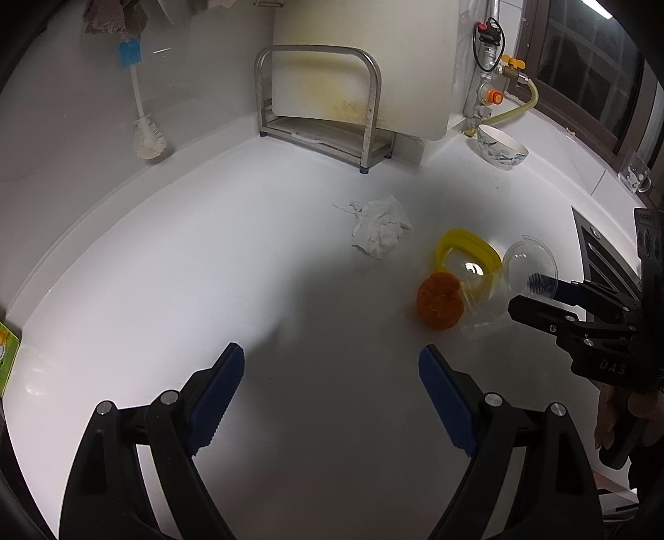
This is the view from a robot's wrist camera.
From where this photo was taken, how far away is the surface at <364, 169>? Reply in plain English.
The surface at <364, 169> lies at roughly 31.7cm from the camera.

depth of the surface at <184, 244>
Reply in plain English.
The distance from the camera to the surface at <184, 244> is 23.5cm.

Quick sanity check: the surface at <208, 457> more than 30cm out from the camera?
No.

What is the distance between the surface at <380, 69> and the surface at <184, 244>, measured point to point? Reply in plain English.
The estimated distance from the surface at <184, 244> to the surface at <380, 69> is 29.4cm.

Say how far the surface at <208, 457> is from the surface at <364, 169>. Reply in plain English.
The 3D distance between the surface at <208, 457> and the surface at <364, 169> comes to 35.3cm.

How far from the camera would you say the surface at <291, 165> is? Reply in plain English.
The surface at <291, 165> lies at roughly 32.7cm from the camera.

